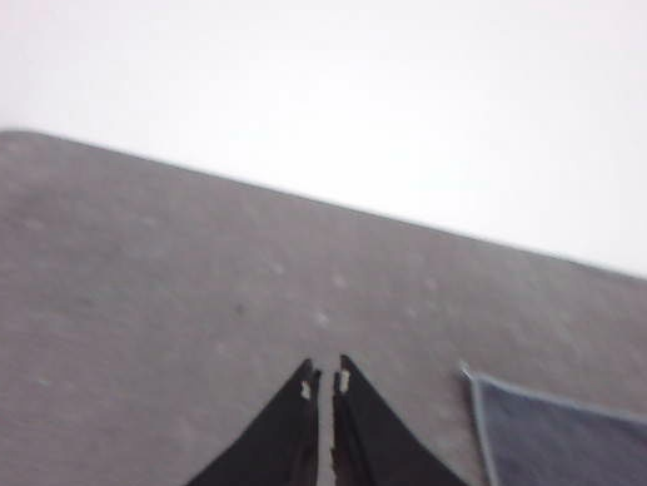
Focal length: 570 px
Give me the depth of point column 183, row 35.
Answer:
66.5 cm
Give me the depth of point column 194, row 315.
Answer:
49.1 cm
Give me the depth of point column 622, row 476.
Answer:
45.7 cm
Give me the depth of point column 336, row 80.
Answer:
68.9 cm
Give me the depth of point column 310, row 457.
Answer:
9.6 cm
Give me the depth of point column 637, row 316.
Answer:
71.6 cm
